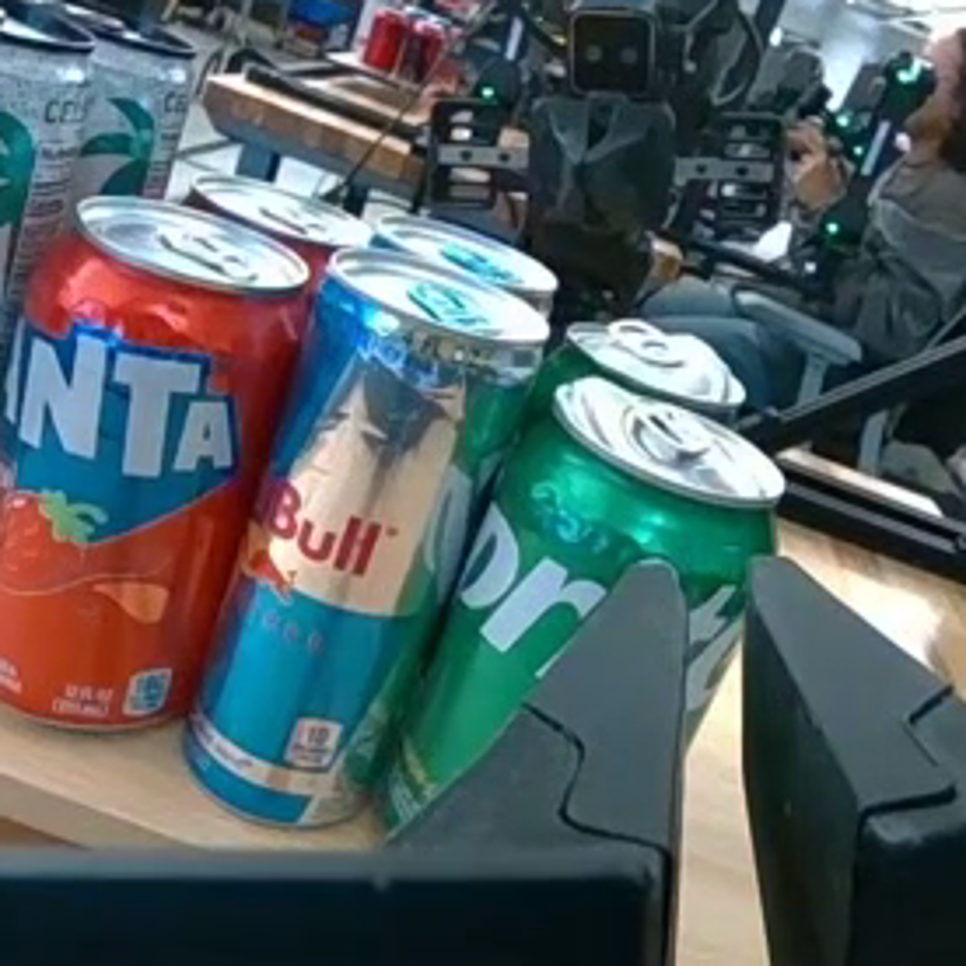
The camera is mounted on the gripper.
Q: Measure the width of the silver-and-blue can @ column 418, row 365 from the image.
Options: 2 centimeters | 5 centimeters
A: 5 centimeters
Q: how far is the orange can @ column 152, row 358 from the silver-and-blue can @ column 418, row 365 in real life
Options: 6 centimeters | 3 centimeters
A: 6 centimeters
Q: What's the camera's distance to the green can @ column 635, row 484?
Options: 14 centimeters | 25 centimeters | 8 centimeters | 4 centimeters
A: 25 centimeters
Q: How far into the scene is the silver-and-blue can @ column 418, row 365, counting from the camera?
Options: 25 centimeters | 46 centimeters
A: 25 centimeters
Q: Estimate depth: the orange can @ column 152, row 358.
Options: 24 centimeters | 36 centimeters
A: 24 centimeters
